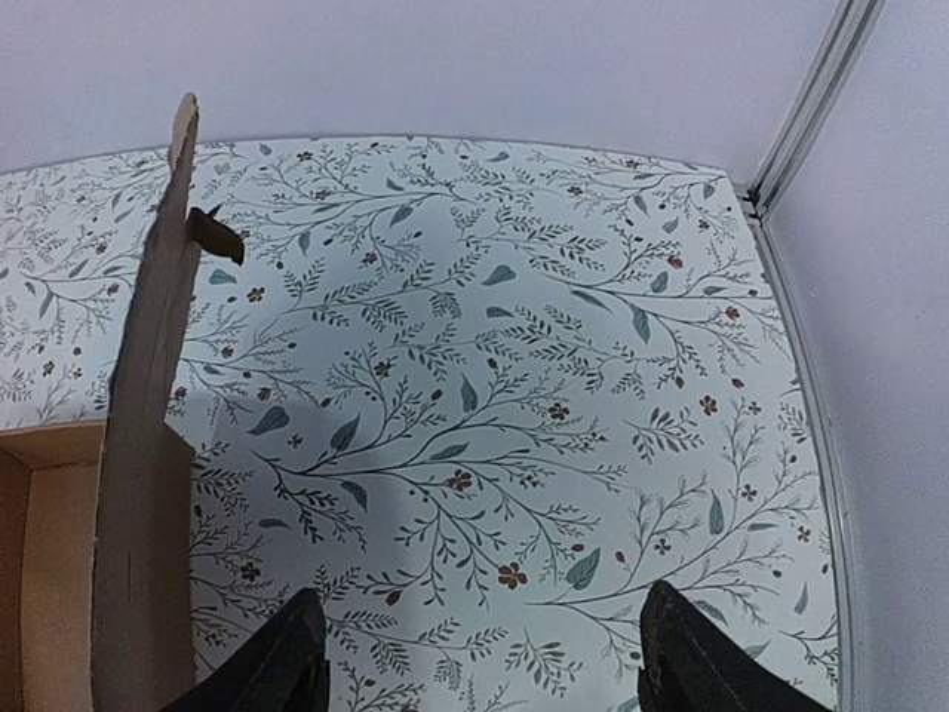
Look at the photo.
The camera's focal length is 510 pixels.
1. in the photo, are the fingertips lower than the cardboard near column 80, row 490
Yes.
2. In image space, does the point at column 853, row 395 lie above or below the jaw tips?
In the photo, the point at column 853, row 395 is above the jaw tips.
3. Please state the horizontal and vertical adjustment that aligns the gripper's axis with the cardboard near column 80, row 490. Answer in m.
It's 0.323 m left and 0.146 m down.
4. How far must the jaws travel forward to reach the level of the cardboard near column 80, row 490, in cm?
17.9 cm forward.
